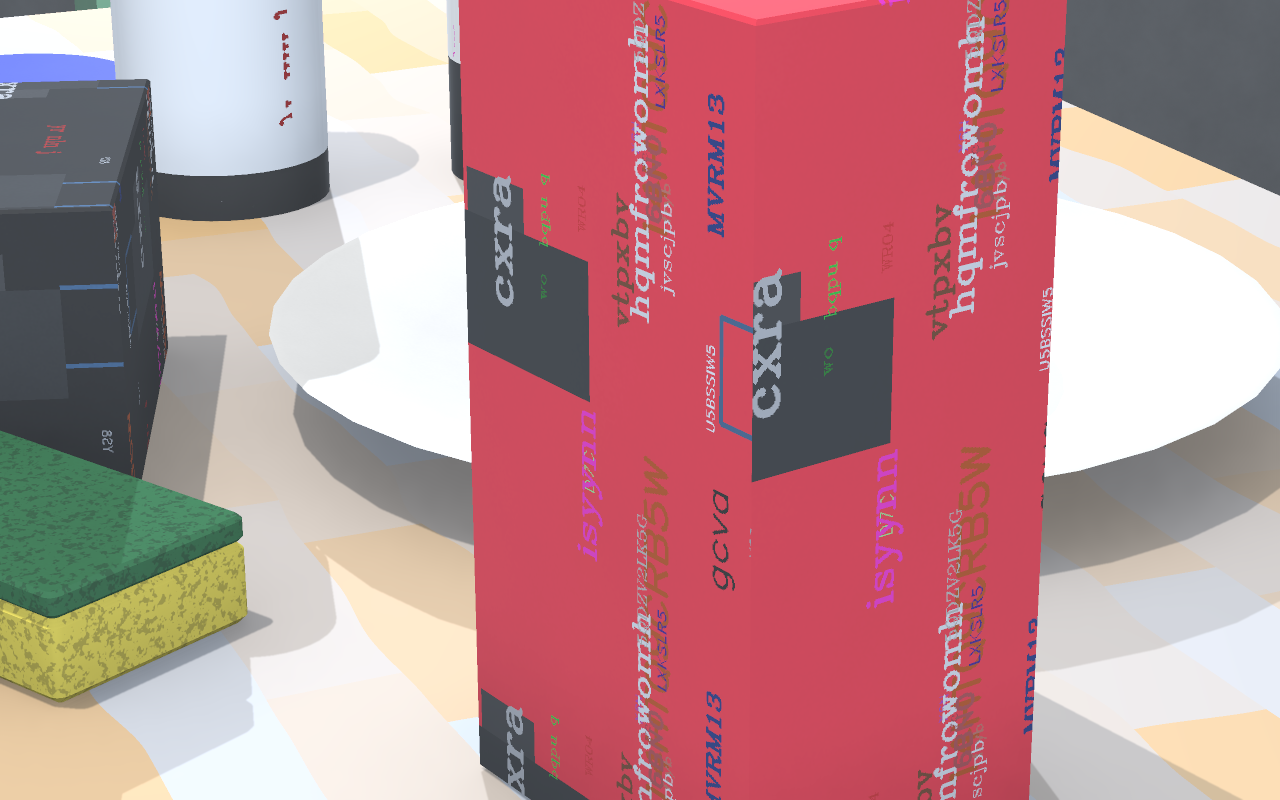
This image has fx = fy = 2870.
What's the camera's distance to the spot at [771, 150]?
The spot at [771, 150] appears at a camera distance of 455 mm.
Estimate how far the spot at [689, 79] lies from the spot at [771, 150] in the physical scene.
Between the spot at [771, 150] and the spot at [689, 79], the distance is 20 mm.
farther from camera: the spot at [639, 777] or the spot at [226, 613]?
Comparing the spot at [639, 777] with the spot at [226, 613], the object at greater depth is the spot at [226, 613].
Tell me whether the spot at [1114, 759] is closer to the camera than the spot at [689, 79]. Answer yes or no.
no
